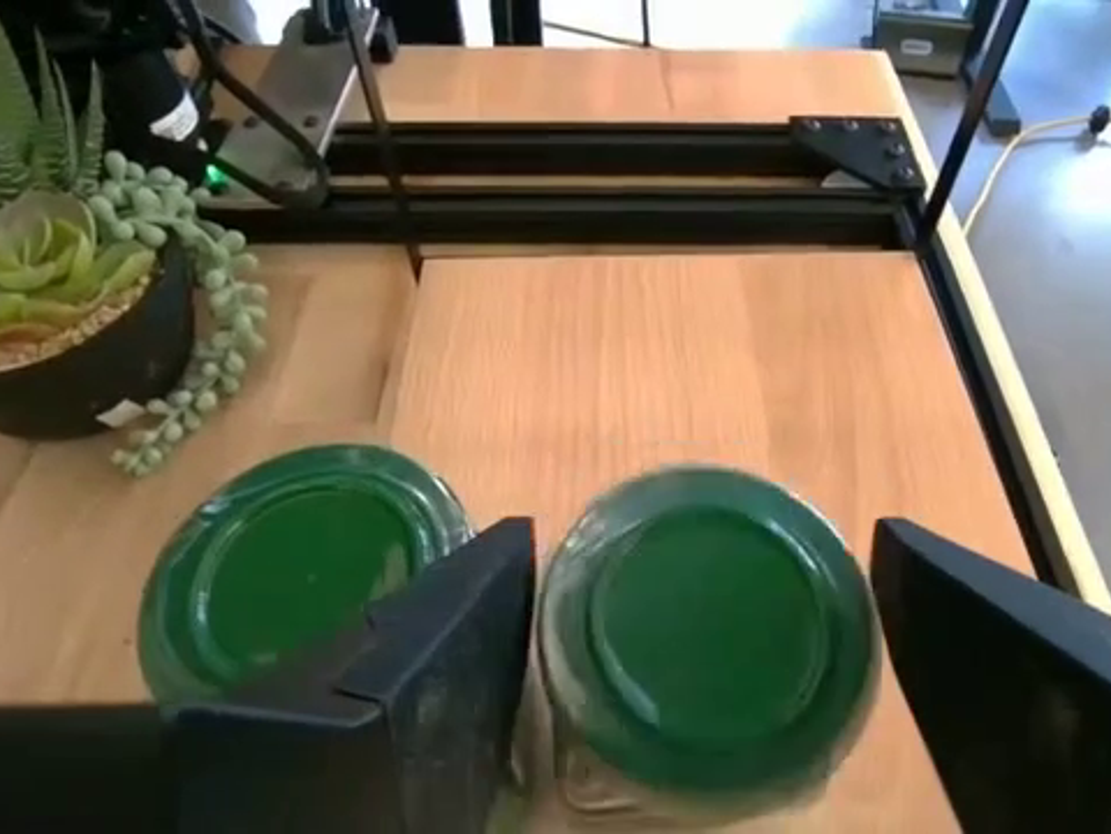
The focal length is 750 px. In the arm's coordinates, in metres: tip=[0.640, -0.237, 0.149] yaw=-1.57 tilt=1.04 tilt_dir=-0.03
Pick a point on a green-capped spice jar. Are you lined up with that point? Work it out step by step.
Green-capped spice jar: pixel (707, 610)
Spot straight below the gripper: (708, 544)
Error right in the image ~ -0.002 m
Error up in the image ~ -0.014 m
Image right, in the arm's axes = (cos(yaw), sin(yaw)) = (cos(-1.57), sin(-1.57)) = (0.001, -1.000)
Image up, in the arm's axes = (-sin(yaw), cos(yaw)) = (1.000, 0.001)
Move = error right * image right + error up * image up = -0.002 * (0.001, -1.000) + (-0.014) * (1.000, 0.001) = (-0.014, 0.002) m
Goal = tip + move = (0.640, -0.237) + (-0.014, 0.002) = (0.626, -0.235) m
Length of the move = sqrt((-0.014)**2 + 0.002**2) = 0.014 m
Lined up (within 0.02 m)? 0.014 < 0.02, so yes
